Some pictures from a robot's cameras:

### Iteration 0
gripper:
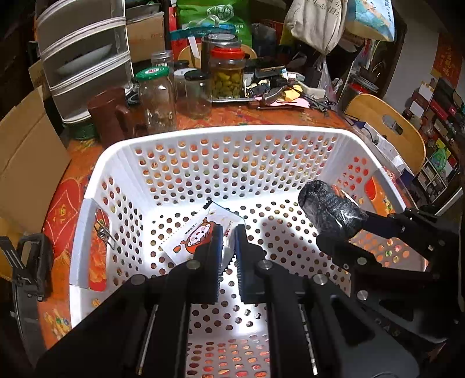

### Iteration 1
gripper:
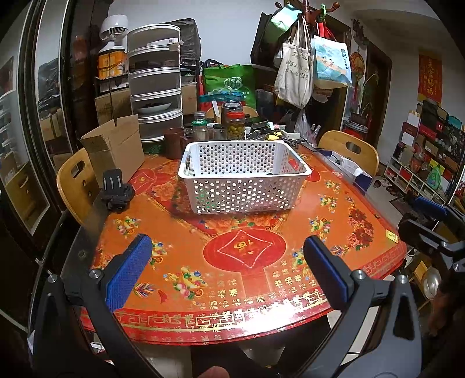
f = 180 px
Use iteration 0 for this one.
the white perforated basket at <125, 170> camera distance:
6.6 in
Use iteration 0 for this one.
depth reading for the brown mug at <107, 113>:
10.2 in
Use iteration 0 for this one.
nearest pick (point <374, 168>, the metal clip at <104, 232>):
the metal clip at <104, 232>
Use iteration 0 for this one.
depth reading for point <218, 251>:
3.6 in
